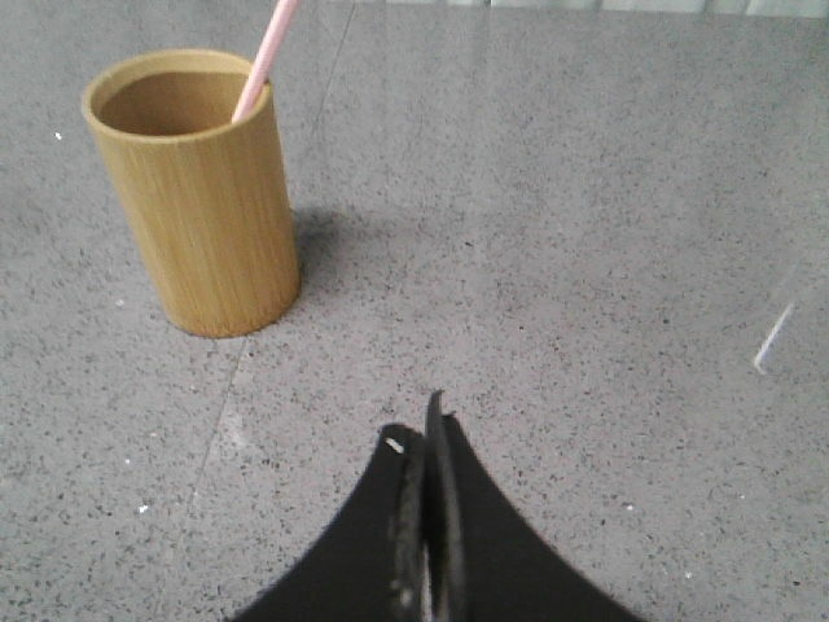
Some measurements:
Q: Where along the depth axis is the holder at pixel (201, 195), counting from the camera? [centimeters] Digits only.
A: 28.8
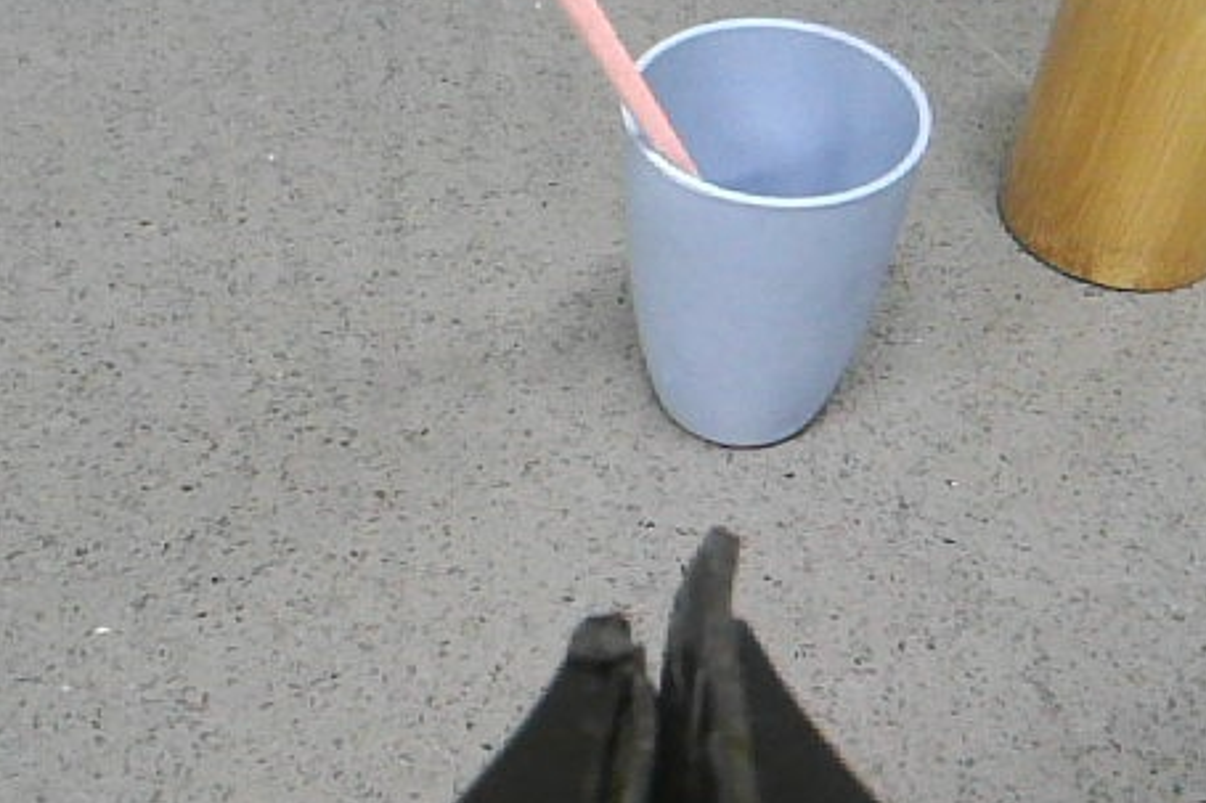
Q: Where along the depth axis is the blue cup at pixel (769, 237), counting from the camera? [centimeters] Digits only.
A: 30.9
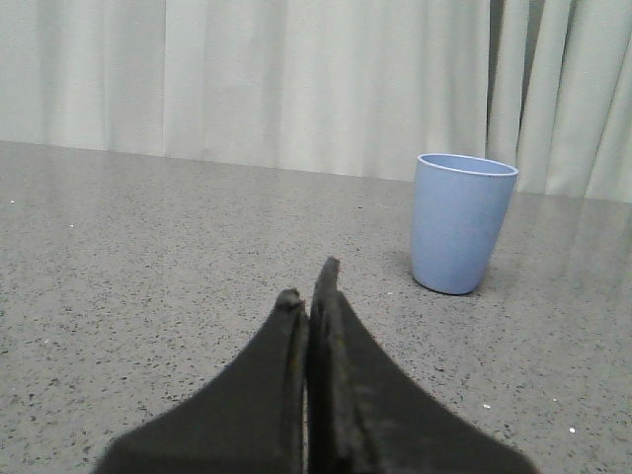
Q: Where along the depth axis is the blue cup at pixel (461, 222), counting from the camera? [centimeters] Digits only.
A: 37.2
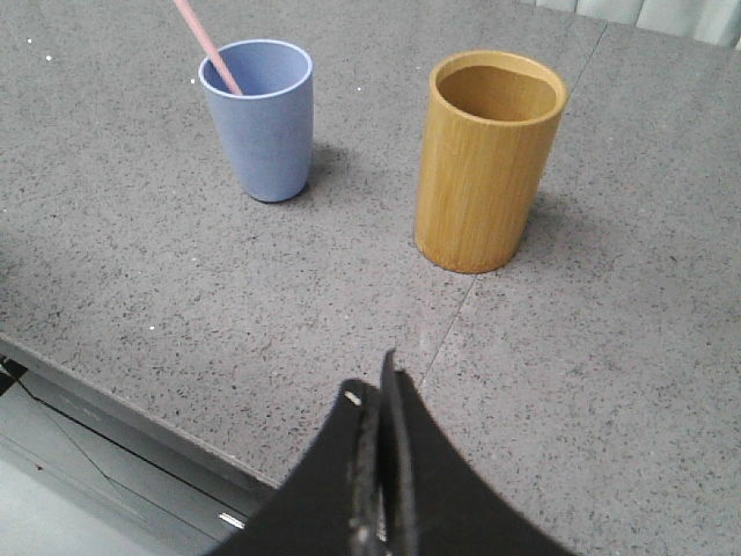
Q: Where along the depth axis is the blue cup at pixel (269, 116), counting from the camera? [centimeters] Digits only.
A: 39.0
